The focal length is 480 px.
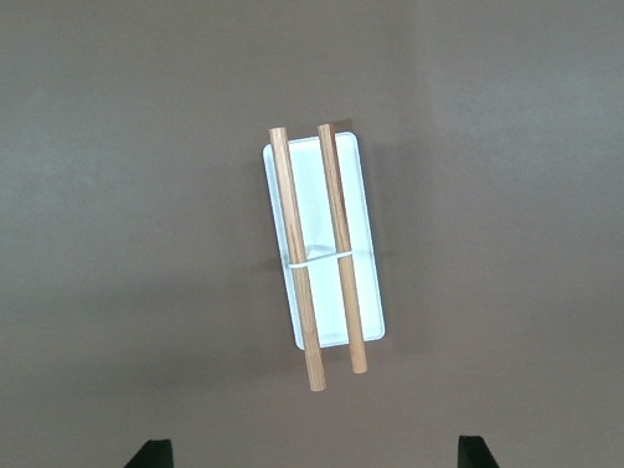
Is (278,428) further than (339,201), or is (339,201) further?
(278,428)

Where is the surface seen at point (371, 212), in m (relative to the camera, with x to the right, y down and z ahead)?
(0.069, -0.024, 0.549)

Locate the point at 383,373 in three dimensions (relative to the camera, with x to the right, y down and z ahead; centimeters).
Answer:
(8.7, 16.7, 56.5)

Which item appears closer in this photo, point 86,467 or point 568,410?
point 568,410

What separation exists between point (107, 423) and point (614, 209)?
0.658m

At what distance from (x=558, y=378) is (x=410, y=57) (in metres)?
0.414

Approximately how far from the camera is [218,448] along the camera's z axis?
1.927ft

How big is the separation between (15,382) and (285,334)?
0.335 metres

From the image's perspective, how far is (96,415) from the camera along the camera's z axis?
23.36 inches

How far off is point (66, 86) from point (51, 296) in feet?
0.786

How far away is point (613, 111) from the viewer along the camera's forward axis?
520 millimetres

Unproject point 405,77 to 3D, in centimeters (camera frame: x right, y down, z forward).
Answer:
(10.3, -17.2, 53.4)

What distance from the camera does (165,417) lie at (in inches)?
23.15

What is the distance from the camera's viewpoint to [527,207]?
1.759 feet

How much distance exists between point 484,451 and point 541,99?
495 mm

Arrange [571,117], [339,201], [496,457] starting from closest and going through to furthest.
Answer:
[339,201] < [571,117] < [496,457]

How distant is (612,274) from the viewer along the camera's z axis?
535 mm

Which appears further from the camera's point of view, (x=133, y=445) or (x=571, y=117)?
(x=133, y=445)

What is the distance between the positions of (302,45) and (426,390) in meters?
0.422

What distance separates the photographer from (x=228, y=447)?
0.586 metres

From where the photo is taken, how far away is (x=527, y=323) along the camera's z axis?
0.547 meters

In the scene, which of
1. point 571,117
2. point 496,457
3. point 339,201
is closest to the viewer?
point 339,201

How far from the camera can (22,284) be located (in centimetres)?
58.5
